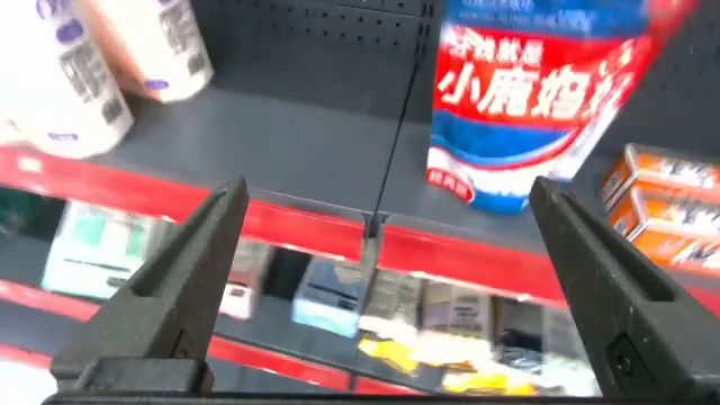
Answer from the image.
Which is closer to the camera if you compare the spot at pixel (419,367) and the spot at pixel (468,24)? Tell me briefly. Answer: The nearer one is the spot at pixel (468,24).
Checking: how far is the spot at pixel (106,178) from my camera right now? Tell me briefly. Answer: That's 13 inches.
the spot at pixel (507,73) or the spot at pixel (313,161) nearer to camera
Tell me briefly. Answer: I'd say the spot at pixel (507,73).
Depth of the spot at pixel (117,332) from the viewer? Tell me briefly. Answer: 3 inches from the camera.
Estimate depth: the spot at pixel (639,263). Tell me briefly. Answer: It's about 3 inches away.
distance the spot at pixel (639,263) and the spot at pixel (117,332)
Tell me briefly. Answer: roughly 4 inches
